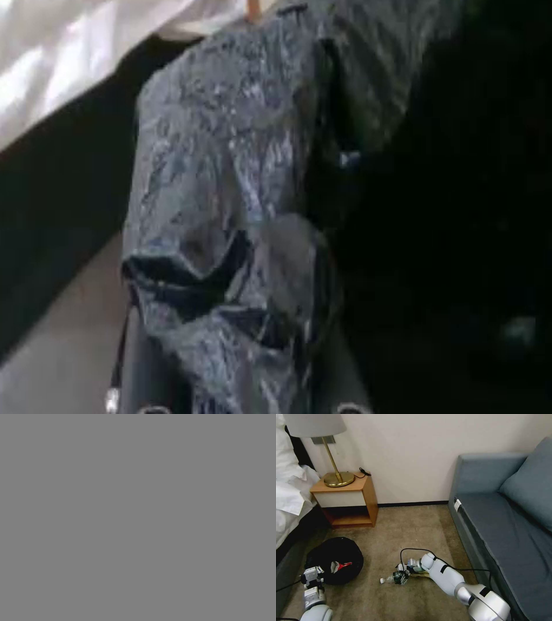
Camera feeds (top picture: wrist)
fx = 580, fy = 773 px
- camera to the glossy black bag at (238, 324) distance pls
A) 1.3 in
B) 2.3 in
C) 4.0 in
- C)
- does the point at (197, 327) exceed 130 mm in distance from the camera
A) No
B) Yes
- A)
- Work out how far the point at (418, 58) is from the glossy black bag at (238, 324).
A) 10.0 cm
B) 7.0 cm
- B)
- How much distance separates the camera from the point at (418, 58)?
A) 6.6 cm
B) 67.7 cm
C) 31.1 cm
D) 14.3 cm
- D)
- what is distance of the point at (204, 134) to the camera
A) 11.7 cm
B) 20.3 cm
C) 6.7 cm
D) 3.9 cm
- A)
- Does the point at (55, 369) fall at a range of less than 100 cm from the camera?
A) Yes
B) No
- A)
